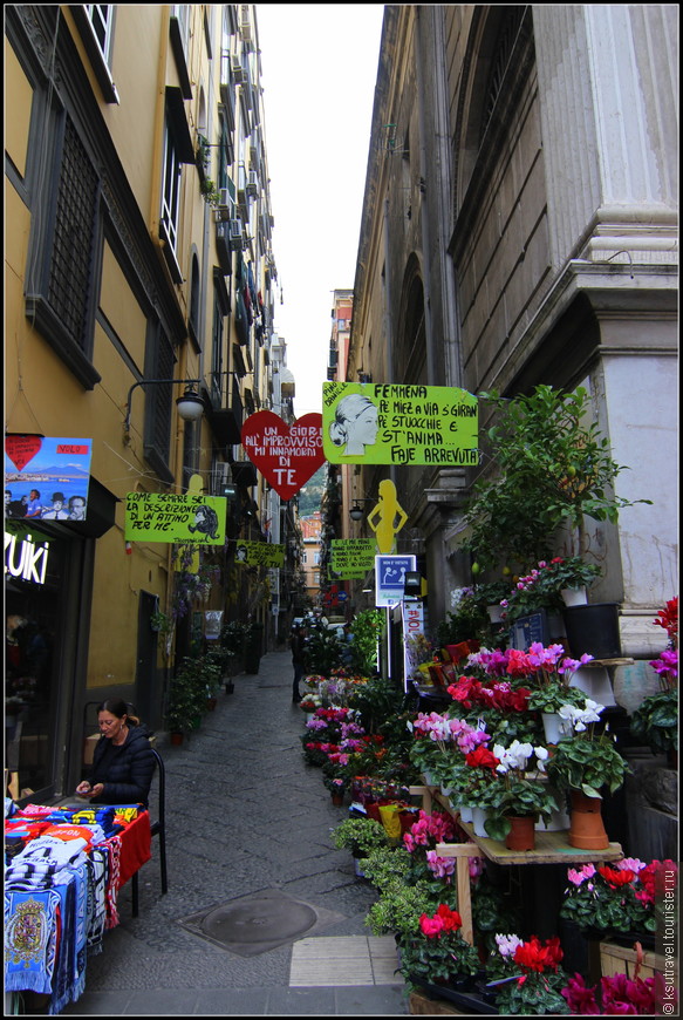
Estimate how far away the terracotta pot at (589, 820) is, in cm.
327.5
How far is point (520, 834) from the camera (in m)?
3.234
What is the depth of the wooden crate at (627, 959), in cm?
285.4
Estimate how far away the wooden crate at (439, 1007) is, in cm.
319.1
